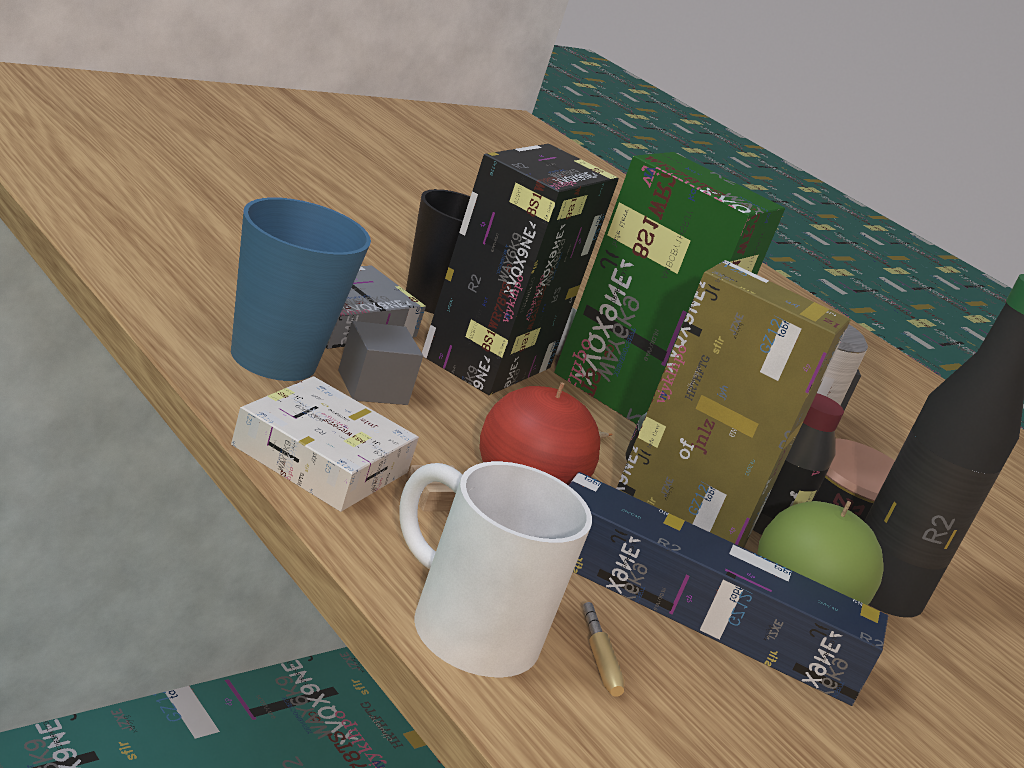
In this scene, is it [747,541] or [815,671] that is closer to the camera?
[815,671]

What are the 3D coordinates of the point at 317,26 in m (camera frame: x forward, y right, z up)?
(1.453, -0.217, 0.399)

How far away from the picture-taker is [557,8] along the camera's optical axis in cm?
165.4

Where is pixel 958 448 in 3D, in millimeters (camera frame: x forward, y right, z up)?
(800, 274, -40)

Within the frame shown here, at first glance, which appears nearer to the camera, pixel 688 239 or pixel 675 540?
pixel 675 540

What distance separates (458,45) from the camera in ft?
5.21

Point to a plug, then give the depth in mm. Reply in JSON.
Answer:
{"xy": [604, 653], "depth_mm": 701}

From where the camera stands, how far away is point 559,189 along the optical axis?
88.5cm

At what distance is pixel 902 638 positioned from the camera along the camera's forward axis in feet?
2.73

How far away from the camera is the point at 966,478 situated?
0.81 meters

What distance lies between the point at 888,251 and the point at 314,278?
15.605 feet

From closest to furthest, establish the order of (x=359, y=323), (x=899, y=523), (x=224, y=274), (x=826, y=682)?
(x=826, y=682)
(x=899, y=523)
(x=359, y=323)
(x=224, y=274)

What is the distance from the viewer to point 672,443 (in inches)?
32.69

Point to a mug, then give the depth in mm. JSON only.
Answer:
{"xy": [492, 565], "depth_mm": 641}

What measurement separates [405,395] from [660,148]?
4.87 meters

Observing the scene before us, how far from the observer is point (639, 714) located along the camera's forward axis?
26.83 inches

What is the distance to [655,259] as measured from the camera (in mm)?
947

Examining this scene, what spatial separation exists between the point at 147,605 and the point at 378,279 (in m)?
0.94

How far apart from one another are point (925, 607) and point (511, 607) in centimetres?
35.9
